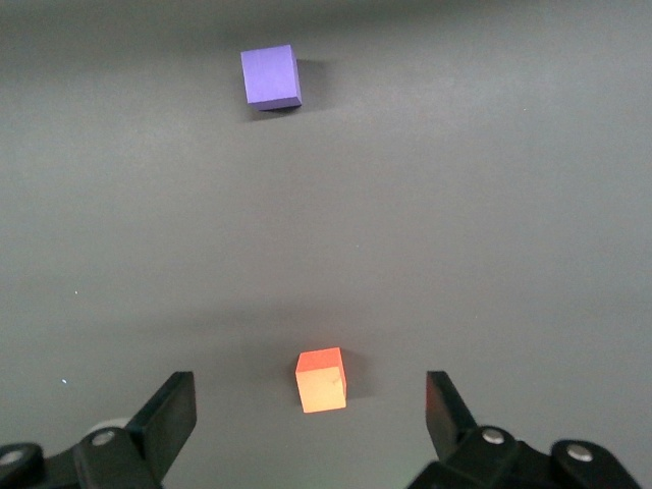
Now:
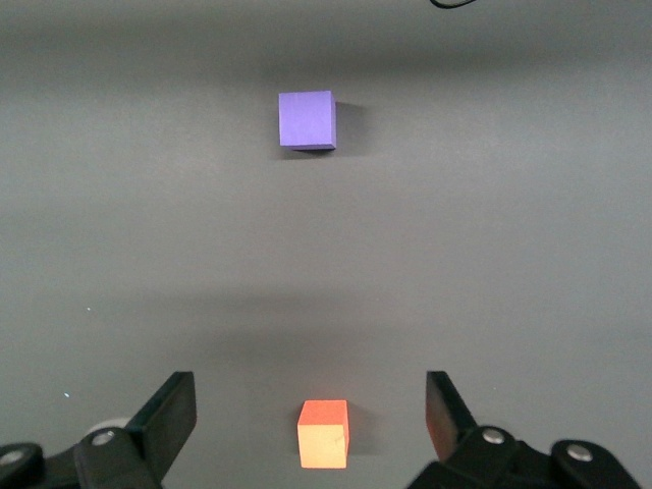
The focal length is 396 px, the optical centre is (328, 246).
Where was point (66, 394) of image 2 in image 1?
[64, 381]
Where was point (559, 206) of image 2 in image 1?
[516, 137]
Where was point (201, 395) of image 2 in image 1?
[199, 362]
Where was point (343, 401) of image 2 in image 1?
[337, 349]
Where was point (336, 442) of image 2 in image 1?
[334, 384]
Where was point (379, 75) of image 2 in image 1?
[335, 29]
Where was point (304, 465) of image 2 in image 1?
[306, 410]
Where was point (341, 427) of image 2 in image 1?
[337, 369]
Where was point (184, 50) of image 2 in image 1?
[141, 21]
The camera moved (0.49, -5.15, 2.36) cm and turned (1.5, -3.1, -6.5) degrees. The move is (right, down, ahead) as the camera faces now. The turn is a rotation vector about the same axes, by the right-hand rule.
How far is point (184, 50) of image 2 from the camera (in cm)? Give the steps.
Same point in image 1: (141, 21)
Lens distortion: small
Corrected for the turn = (141, 21) rotated by (-1.5, 3.1, 6.5) degrees = (194, 21)
Shift in y = 21 - 50 = -29 px
Pixels from centre = 21 - 246 = -225 px
Depth = (focal length * move down - pixels from centre * move ahead) / shift = (396 * (-5.15) - (-225) * 2.36) / (-29) = (-2039.4 - (-531)) / (-29) = -1508.4 / (-29) = 52.0 cm
